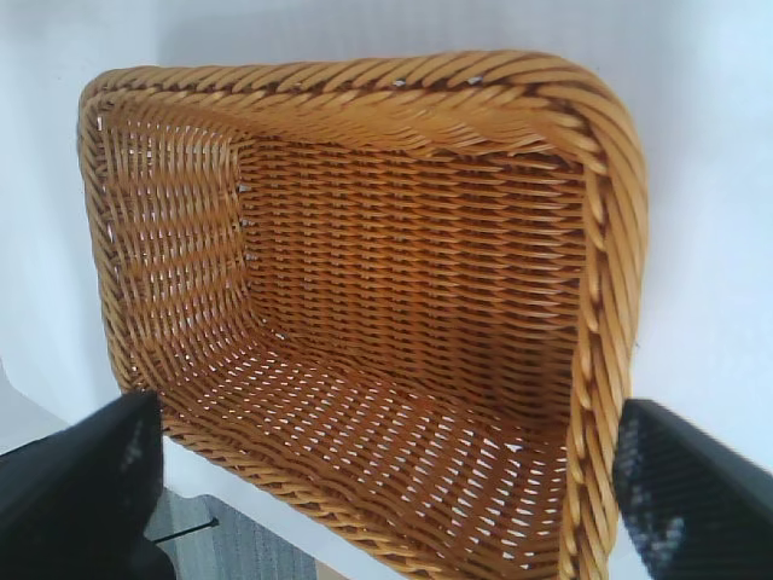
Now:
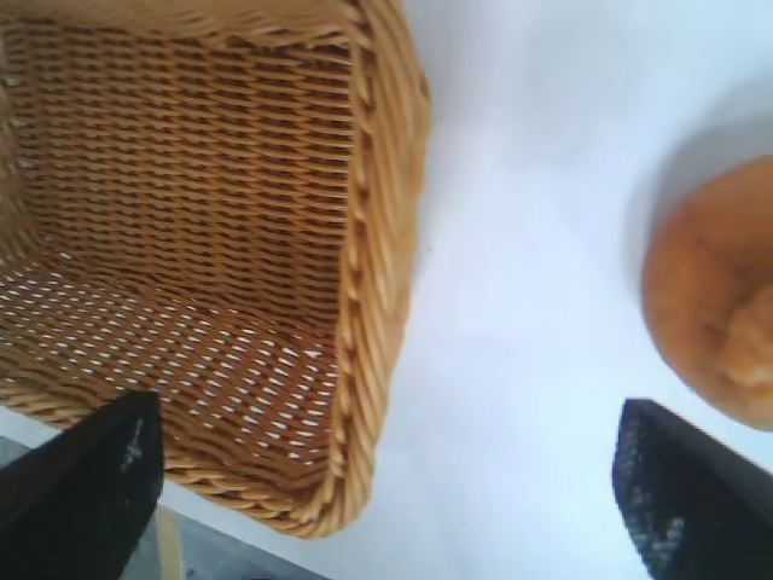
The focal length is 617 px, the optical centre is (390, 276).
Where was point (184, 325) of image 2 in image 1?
[387, 408]
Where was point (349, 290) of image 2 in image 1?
[582, 399]
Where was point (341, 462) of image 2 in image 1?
[572, 573]
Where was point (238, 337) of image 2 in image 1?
[438, 424]
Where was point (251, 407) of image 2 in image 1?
[458, 499]
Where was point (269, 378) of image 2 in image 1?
[473, 470]
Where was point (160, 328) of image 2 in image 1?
[366, 409]
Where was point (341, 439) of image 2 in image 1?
[572, 549]
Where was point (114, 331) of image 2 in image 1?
[326, 410]
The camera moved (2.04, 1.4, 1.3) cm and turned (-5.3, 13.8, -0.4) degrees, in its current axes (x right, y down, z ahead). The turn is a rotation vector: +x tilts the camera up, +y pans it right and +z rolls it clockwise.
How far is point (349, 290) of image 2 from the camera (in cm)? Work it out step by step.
Match in image 1: (582, 399)
Lens distortion: small
With the camera's turn undone = (582, 399) rotated by (5.3, -13.8, 0.4) degrees = (425, 337)
Disparity in x = 425 − 349 = 76 px
Pixels from centre = 425 − 390 = 35 px
Depth = (focal length × move right − pixels from centre × move ahead) ÷ disparity = (617 × 2.04 − 35 × 1.3) ÷ 76 = (1258.68 − 45.5) ÷ 76 = 1213.18 ÷ 76 = 16.0 cm
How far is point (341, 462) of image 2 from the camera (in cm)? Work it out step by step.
Match in image 1: (572, 573)
Lens distortion: small
With the camera's turn undone = (572, 573) rotated by (5.3, -13.8, 0.4) degrees = (413, 496)
Disparity in x = 413 − 341 = 72 px
Pixels from centre = 413 − 390 = 23 px
Depth = (focal length × move right − pixels from centre × move ahead) ÷ disparity = (617 × 2.04 − 23 × 1.3) ÷ 72 = (1258.68 − 29.9) ÷ 72 = 1228.78 ÷ 72 = 17.1 cm
